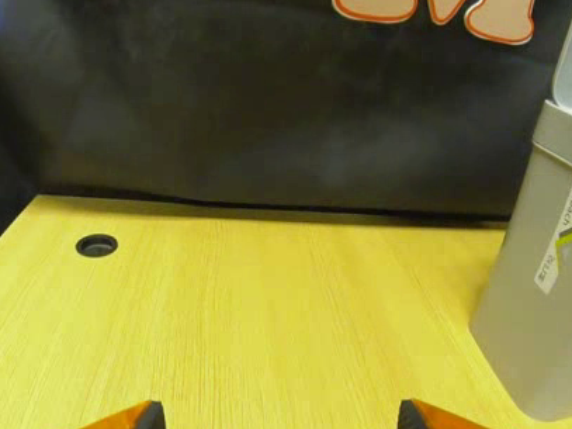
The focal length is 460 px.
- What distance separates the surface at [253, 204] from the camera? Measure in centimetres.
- ~64.2 centimetres
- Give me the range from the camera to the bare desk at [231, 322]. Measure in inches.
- ~17.3 inches
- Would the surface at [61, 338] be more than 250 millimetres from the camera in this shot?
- Yes
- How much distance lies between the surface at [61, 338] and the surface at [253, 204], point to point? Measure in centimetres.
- ~34.5 centimetres
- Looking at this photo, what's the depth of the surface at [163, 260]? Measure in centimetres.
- ~52.7 centimetres
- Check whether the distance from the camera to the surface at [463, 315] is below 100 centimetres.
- Yes
